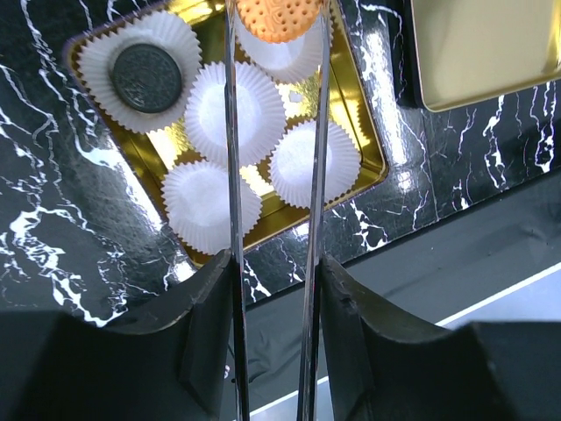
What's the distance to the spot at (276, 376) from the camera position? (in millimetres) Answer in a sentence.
Relative to the camera, the spot at (276, 376) sits at a depth of 365 millimetres.
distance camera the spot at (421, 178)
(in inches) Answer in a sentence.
The estimated depth of the spot at (421, 178) from the camera is 13.3 inches.
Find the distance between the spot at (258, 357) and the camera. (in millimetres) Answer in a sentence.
The spot at (258, 357) appears at a camera distance of 353 millimetres.
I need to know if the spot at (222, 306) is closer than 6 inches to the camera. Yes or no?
yes
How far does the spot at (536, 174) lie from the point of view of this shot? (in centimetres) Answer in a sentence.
From where the picture was taken, the spot at (536, 174) is about 37.1 centimetres away.
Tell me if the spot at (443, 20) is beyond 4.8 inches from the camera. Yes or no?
yes
